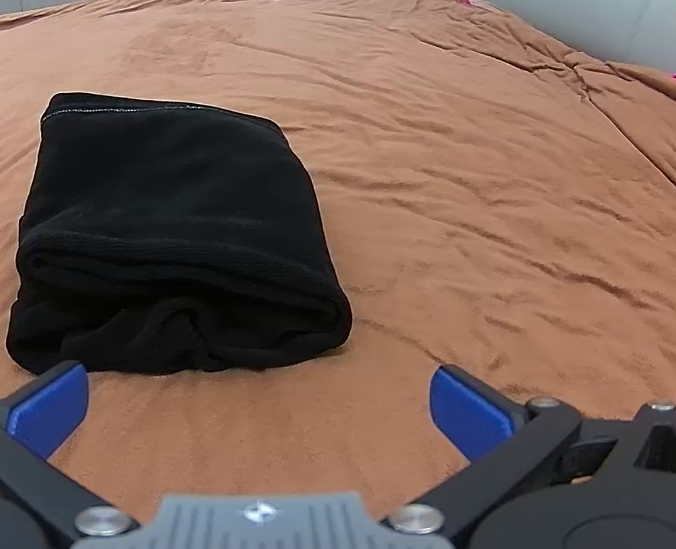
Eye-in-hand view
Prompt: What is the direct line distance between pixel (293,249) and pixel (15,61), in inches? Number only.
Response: 34.7

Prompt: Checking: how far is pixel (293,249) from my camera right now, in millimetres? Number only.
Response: 335

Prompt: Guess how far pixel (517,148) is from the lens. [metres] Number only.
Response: 0.695

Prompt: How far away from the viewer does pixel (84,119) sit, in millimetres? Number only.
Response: 339

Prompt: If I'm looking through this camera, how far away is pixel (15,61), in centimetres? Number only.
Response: 84.3

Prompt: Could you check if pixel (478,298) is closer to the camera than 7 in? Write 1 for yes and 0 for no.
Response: 0

